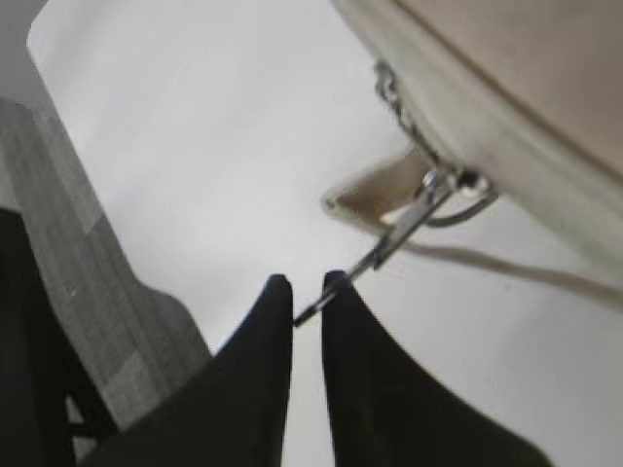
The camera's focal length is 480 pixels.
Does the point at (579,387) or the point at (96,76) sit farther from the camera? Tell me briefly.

It's the point at (96,76).

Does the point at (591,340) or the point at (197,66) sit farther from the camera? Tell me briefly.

It's the point at (197,66).

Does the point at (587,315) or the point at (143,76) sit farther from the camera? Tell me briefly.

It's the point at (143,76).

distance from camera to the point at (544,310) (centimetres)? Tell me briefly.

Its depth is about 14.7cm.

